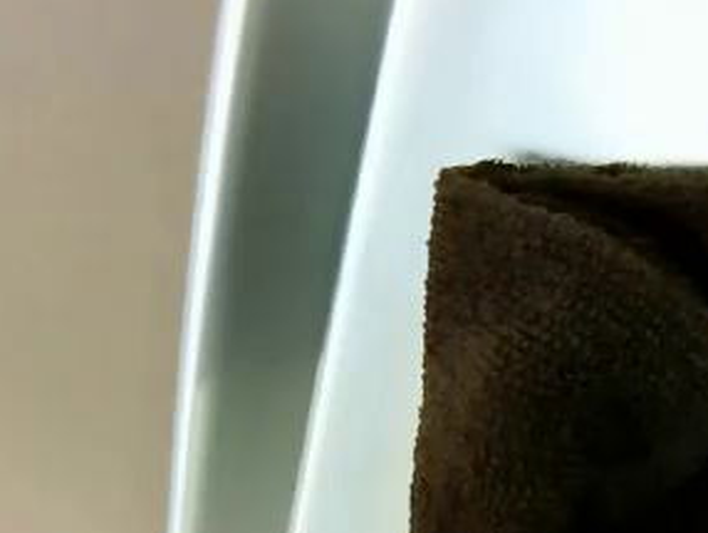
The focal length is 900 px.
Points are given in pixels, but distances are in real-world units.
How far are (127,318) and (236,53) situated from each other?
0.317 feet

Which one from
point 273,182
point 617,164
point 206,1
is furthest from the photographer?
point 206,1

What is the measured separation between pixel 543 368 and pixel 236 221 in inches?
2.56

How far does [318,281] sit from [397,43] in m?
0.047

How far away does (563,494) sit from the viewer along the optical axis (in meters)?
0.110

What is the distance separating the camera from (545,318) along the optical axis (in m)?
0.113

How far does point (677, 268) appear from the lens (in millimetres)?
112

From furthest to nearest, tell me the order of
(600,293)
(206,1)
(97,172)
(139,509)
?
(139,509) → (97,172) → (206,1) → (600,293)

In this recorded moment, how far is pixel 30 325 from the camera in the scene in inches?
9.65

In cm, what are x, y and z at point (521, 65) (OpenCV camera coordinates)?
(2.6, -3.2, 14.0)

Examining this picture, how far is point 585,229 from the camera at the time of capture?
0.112 metres

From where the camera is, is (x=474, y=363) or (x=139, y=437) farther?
(x=139, y=437)

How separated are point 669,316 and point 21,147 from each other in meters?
0.179

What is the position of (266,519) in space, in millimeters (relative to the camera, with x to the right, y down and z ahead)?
(-20, 55, 192)

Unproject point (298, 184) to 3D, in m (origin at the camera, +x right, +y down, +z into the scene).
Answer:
(-0.010, -0.014, 0.158)

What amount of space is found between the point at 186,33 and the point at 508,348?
10.5 cm

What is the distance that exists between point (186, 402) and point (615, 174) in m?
0.090

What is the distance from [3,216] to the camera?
24.0 centimetres

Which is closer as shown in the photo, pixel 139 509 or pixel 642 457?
pixel 642 457

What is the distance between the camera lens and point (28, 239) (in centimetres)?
23.4

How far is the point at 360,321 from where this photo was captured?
6.72 inches

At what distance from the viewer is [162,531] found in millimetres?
233
